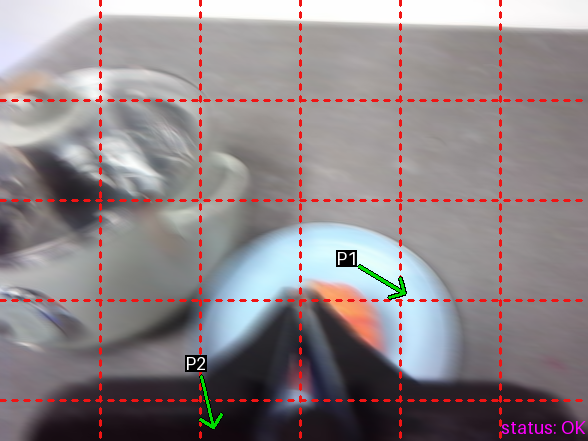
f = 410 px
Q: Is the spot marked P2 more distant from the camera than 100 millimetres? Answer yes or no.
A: no
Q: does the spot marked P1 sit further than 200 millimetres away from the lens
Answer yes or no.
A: yes
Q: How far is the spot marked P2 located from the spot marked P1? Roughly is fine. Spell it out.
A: three hundred seventeen millimetres
